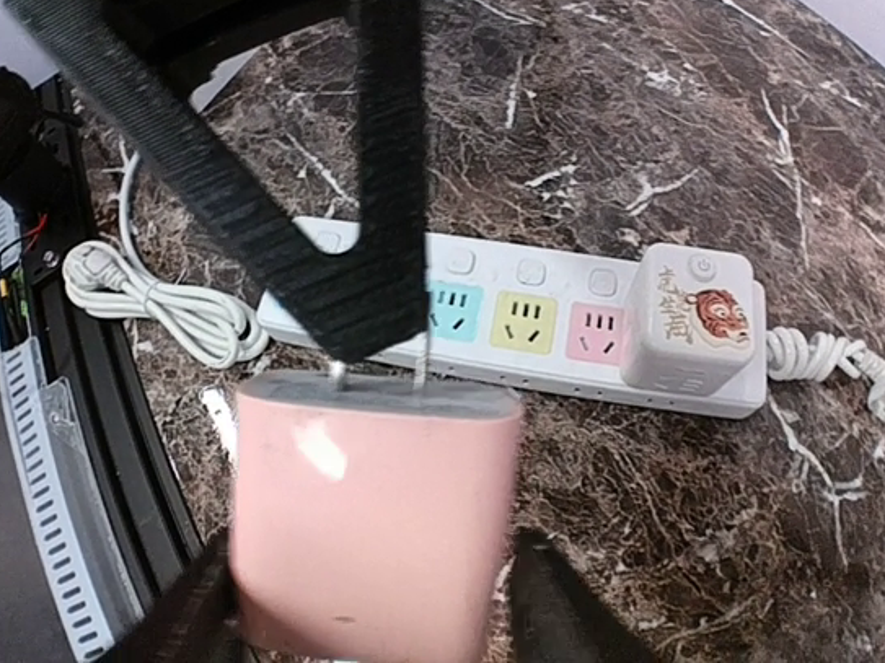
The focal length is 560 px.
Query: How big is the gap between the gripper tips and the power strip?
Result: 22.1cm
